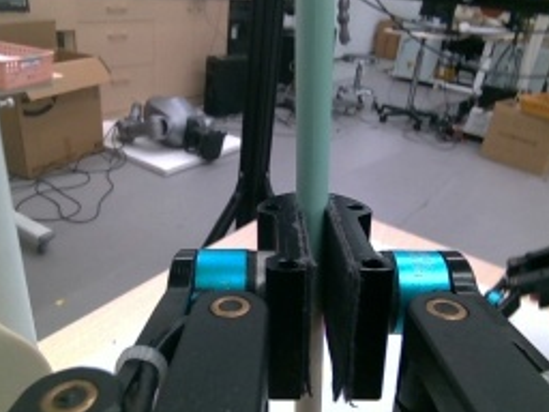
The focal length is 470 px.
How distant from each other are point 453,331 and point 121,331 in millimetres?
483

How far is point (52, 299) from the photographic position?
143.6 cm

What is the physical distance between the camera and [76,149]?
2360 millimetres

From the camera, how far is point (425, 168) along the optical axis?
2846mm

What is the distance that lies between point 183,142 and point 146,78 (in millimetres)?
725

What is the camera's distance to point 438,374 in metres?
0.062

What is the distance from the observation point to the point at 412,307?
0.072 m

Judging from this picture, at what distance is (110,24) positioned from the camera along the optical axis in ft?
8.714

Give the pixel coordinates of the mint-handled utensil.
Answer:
(314,74)

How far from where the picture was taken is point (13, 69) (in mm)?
1266

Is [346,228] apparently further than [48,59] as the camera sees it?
No

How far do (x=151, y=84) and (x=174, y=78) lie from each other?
0.687ft

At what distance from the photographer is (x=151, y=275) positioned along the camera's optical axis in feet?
5.252

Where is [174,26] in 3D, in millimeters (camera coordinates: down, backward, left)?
(-1184, -3054, 659)

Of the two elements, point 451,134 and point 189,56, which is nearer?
point 189,56

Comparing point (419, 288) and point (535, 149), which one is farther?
point (535, 149)

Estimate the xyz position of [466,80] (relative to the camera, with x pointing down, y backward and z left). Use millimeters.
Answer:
(-1195, -4460, -1825)

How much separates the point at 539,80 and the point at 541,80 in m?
0.018
